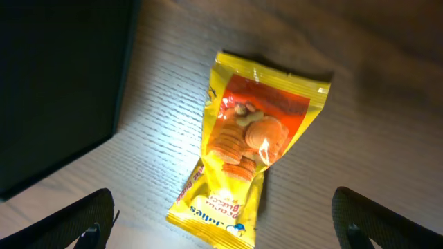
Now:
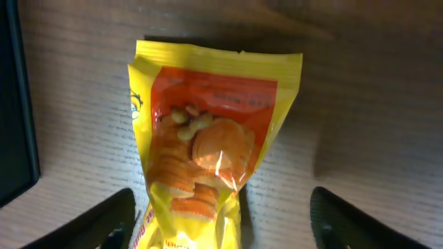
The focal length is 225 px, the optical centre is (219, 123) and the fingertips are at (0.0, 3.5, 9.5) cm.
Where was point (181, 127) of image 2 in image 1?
[240, 117]
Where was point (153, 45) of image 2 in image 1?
[229, 58]
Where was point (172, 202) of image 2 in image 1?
[223, 165]
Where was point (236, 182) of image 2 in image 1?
[269, 160]
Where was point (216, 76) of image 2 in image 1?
[270, 87]
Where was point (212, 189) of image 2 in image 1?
[252, 161]
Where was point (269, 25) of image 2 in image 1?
[312, 59]
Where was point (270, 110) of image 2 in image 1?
[302, 117]
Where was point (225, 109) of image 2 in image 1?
[272, 111]
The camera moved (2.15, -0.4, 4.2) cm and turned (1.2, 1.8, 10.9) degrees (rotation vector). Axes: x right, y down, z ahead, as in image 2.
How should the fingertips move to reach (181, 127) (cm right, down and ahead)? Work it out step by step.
In image 1: (240, 117)
Lens distortion: small
Corrected for the turn = (240, 117) rotated by (-1.2, -1.8, -10.9) degrees = (232, 119)
Shift in x = 232 − 181 = 51 px
Pixels from centre = 232 − 219 = 13 px
Depth = (focal length × move right − pixels from centre × move ahead) ÷ shift = (225 × 2.15 − 13 × 4.2) ÷ 51 = (483.75 − 54.6) ÷ 51 = 429.15 ÷ 51 = 8.4 cm
Right of the camera = (x − centre x) × depth ÷ focal length = (181 − 219) × 8.4 ÷ 225 = -1.4 cm
Down from the camera = (y − centre y) × depth ÷ focal length = (127 − 123) × 8.4 ÷ 225 = 0.1 cm
From the fingertips = (right, down, depth) − fingertips = (-1.4, 0.1, 8.4) − (0.0, 3.5, 9.5) = (-1.4, -3.4, -1.1) cm
Between the fingers? no
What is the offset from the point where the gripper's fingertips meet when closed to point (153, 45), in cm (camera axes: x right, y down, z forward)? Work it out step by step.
In image 1: (229, 58)
Lens distortion: small
Corrected for the turn = (229, 58) rotated by (-1.2, -1.8, -10.9) degrees = (210, 63)
Shift in x = 210 − 153 = 57 px
Pixels from centre = 210 − 219 = -9 px
Depth = (focal length × move right − pixels from centre × move ahead) ÷ shift = (225 × 2.15 − (-9) × 4.2) ÷ 57 = (483.75 − (-37.8)) ÷ 57 = 521.55 ÷ 57 = 9.1 cm
Right of the camera = (x − centre x) × depth ÷ focal length = (153 − 219) × 9.1 ÷ 225 = -2.7 cm
Down from the camera = (y − centre y) × depth ÷ focal length = (45 − 123) × 9.1 ÷ 225 = -3.2 cm
From the fingertips = (right, down, depth) − fingertips = (-2.7, -3.2, 9.1) − (0.0, 3.5, 9.5) = (-2.7, -6.7, -0.4) cm
Between the fingers? no
